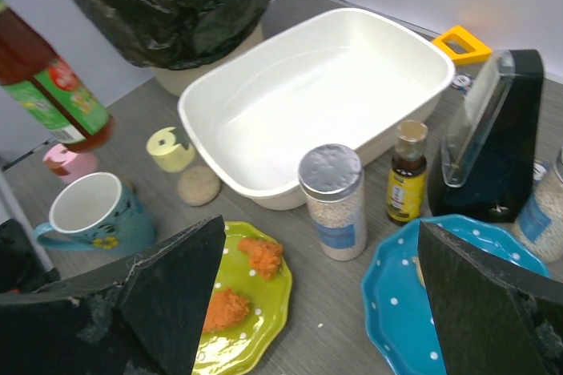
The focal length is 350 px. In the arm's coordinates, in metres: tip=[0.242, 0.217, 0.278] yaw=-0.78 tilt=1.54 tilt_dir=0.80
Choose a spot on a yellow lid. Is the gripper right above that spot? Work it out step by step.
Yellow lid: at (170, 148)
Going straight down, the gripper lands at: (357, 358)
Offset right in the picture ~ -0.206 m
Offset up in the picture ~ 0.210 m
Picture right, in the arm's axes = (cos(yaw), sin(yaw)) = (cos(-0.78), sin(-0.78)) = (0.711, -0.703)
Picture up, in the arm's axes = (-sin(yaw), cos(yaw)) = (0.703, 0.711)
Move = offset right * picture right + offset up * picture up = -0.206 * (0.711, -0.703) + 0.210 * (0.703, 0.711) = (0.001, 0.294) m
New position = tip + move = (0.242, 0.217) + (0.001, 0.294) = (0.243, 0.511) m
Length of the move = sqrt(0.001**2 + 0.294**2) = 0.294 m
Lined up (within 0.02 m)? 0.294 >= 0.02, so no
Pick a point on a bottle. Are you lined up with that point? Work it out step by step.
Bottle: at (26, 66)
Going straight down, the gripper lands at: (357, 358)
Offset right in the picture ~ -0.235 m
Offset up in the picture ~ 0.160 m
Picture right, in the arm's axes = (cos(yaw), sin(yaw)) = (cos(-0.78), sin(-0.78)) = (0.711, -0.703)
Picture up, in the arm's axes = (-sin(yaw), cos(yaw)) = (0.703, 0.711)
Move = offset right * picture right + offset up * picture up = -0.235 * (0.711, -0.703) + 0.160 * (0.703, 0.711) = (-0.055, 0.279) m
New position = tip + move = (0.242, 0.217) + (-0.055, 0.279) = (0.187, 0.496) m
Length of the move = sqrt((-0.055)**2 + 0.279**2) = 0.284 m
Lined up (within 0.02 m)? 0.284 >= 0.02, so no
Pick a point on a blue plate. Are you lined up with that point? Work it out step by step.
Blue plate: at (398, 318)
Going straight down, the gripper lands at: (357, 358)
Offset right in the picture ~ 0.046 m
Offset up in the picture ~ 0.036 m
Picture right, in the arm's axes = (cos(yaw), sin(yaw)) = (cos(-0.78), sin(-0.78)) = (0.711, -0.703)
Picture up, in the arm's axes = (-sin(yaw), cos(yaw)) = (0.703, 0.711)
Move = offset right * picture right + offset up * picture up = 0.046 * (0.711, -0.703) + 0.036 * (0.703, 0.711) = (0.058, -0.007) m
New position = tip + move = (0.242, 0.217) + (0.058, -0.007) = (0.300, 0.210) m
Length of the move = sqrt(0.058**2 + (-0.007)**2) = 0.058 m
Lined up (within 0.02 m)? 0.058 >= 0.02, so no
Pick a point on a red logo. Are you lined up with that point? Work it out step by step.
Red logo: at (63, 78)
Going straight down, the gripper lands at: (357, 358)
Offset right in the picture ~ -0.228 m
Offset up in the picture ~ 0.175 m
Picture right, in the arm's axes = (cos(yaw), sin(yaw)) = (cos(-0.78), sin(-0.78)) = (0.711, -0.703)
Picture up, in the arm's axes = (-sin(yaw), cos(yaw)) = (0.703, 0.711)
Move = offset right * picture right + offset up * picture up = -0.228 * (0.711, -0.703) + 0.175 * (0.703, 0.711) = (-0.039, 0.285) m
New position = tip + move = (0.242, 0.217) + (-0.039, 0.285) = (0.203, 0.502) m
Length of the move = sqrt((-0.039)**2 + 0.285**2) = 0.288 m
Lined up (within 0.02 m)? 0.288 >= 0.02, so no
